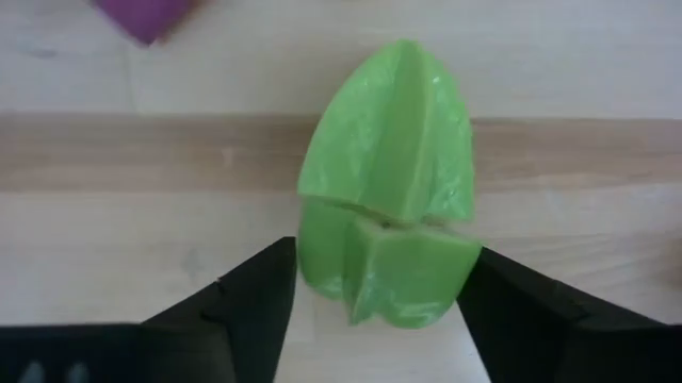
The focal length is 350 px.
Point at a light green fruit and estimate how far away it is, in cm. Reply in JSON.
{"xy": [389, 202], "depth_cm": 8.3}
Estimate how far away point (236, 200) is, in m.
0.119
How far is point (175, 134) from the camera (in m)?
0.109
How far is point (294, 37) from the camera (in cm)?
10.3
